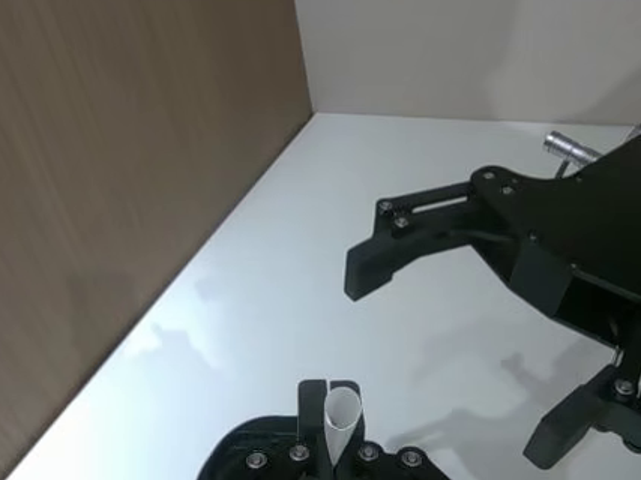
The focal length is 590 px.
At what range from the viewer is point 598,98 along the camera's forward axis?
681 millimetres

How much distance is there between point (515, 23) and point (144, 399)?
549 mm

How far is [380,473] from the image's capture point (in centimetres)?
15.0

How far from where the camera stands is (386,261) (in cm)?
21.0

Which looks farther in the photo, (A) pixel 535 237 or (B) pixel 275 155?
(B) pixel 275 155

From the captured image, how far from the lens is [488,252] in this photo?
0.718 ft

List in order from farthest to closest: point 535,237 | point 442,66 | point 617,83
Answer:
1. point 442,66
2. point 617,83
3. point 535,237

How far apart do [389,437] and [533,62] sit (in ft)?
1.572

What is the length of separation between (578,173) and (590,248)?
0.147ft

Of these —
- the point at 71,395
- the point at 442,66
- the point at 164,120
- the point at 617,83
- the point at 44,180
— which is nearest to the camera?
the point at 44,180

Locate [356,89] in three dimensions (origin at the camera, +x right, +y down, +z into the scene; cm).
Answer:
(4.7, -20.0, 79.7)

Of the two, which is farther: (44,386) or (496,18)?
(496,18)

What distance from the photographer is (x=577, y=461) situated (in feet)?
1.273

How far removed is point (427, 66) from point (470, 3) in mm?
92

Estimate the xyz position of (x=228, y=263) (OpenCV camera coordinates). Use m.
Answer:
(-0.094, 0.024, 0.602)

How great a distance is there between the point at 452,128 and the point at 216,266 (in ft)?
1.181

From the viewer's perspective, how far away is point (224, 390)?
0.464 m

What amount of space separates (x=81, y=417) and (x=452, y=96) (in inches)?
22.03

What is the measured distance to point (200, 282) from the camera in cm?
58.0

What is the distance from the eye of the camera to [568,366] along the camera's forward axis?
450mm

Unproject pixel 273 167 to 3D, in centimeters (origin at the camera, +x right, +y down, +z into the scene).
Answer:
(-6.0, -9.2, 75.8)

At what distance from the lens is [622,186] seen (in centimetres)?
21.9

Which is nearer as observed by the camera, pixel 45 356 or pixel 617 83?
pixel 45 356
